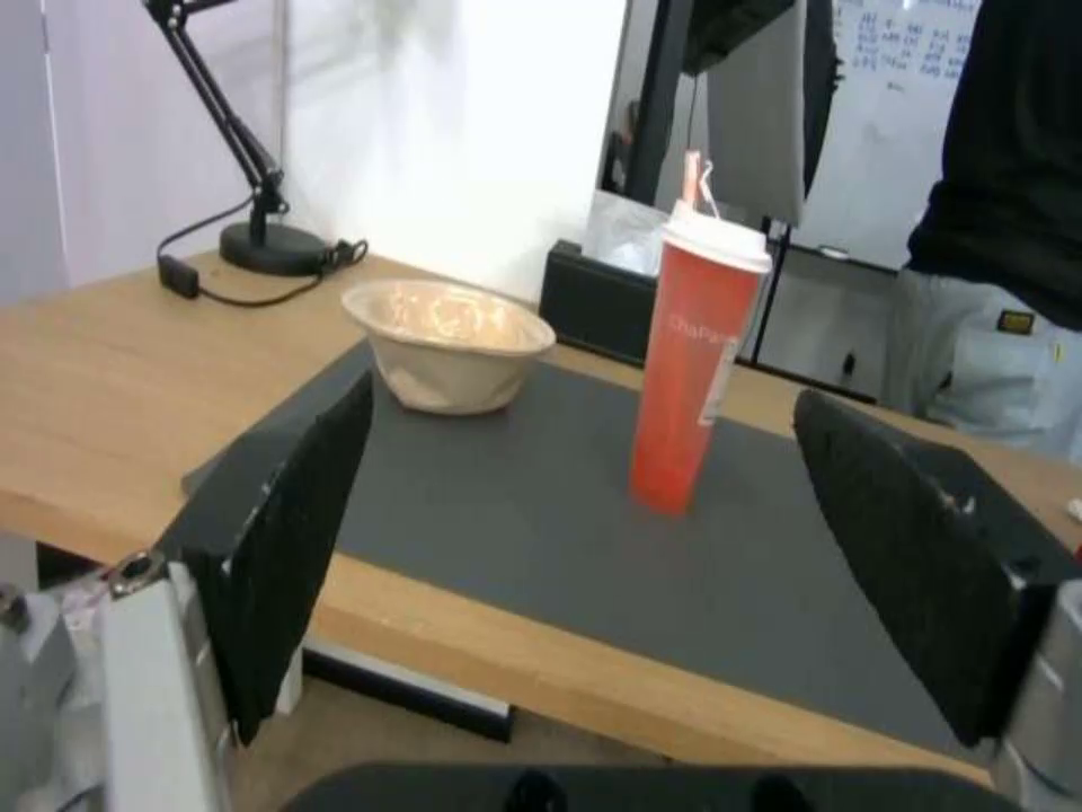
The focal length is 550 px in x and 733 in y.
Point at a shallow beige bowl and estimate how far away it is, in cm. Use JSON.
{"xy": [457, 347], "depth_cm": 47.7}
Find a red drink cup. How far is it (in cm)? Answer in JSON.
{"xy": [716, 261], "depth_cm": 40.2}
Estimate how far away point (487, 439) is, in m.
0.52
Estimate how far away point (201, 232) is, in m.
0.95
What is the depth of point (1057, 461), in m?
0.85
